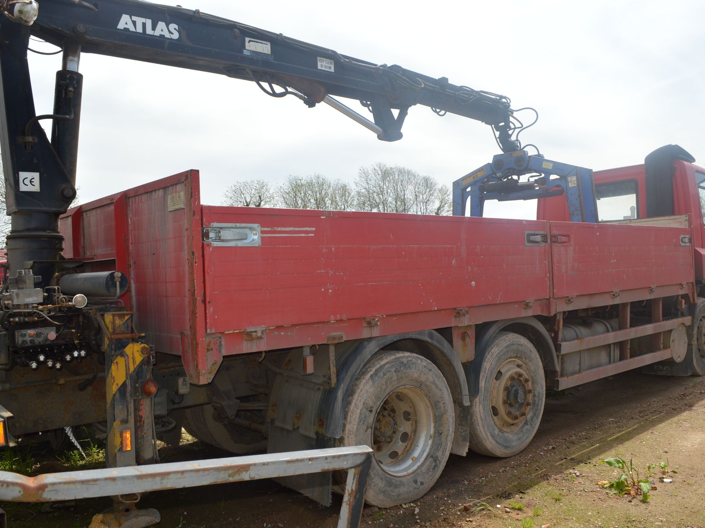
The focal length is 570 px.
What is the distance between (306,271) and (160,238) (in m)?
0.94

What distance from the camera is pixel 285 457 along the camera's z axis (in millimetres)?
2415

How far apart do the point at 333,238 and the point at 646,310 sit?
6.04 meters

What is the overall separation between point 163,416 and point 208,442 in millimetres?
1257

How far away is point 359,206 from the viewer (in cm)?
3337

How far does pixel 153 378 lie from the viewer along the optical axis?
3.76 metres

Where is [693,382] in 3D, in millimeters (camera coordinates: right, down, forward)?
(4899, 1700, 8147)

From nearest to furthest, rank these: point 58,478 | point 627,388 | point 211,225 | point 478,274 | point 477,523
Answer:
point 58,478 < point 211,225 < point 477,523 < point 478,274 < point 627,388

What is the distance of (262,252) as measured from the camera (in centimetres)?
342

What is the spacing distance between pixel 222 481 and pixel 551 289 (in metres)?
4.07

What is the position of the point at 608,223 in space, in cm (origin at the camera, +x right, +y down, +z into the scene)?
(390, -62, 865)

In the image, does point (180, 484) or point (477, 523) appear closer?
point (180, 484)

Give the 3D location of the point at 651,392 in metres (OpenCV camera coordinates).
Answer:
(4.06, 1.74, 7.72)

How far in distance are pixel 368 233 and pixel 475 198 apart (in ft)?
18.5

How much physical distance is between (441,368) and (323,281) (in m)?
1.49

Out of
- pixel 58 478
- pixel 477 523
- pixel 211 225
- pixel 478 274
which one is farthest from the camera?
pixel 478 274

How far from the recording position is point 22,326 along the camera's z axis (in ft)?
11.3

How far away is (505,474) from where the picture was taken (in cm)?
473

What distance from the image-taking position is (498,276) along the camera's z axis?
4.89 m

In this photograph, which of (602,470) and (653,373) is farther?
(653,373)

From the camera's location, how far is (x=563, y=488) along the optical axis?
4404 millimetres

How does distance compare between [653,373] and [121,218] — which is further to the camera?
[653,373]

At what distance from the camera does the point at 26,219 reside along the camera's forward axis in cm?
418
